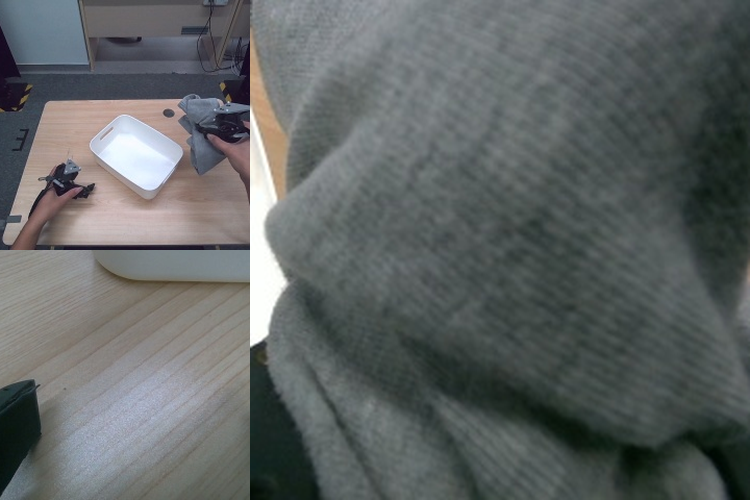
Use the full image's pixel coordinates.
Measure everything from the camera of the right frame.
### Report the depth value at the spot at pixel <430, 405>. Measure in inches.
roughly 2.4 in

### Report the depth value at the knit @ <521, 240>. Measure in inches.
roughly 2.0 in

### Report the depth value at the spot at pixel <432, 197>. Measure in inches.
roughly 2.0 in

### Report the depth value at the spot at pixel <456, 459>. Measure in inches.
roughly 2.4 in

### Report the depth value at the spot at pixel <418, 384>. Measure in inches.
roughly 2.4 in

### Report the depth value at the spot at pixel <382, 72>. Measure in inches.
roughly 2.1 in

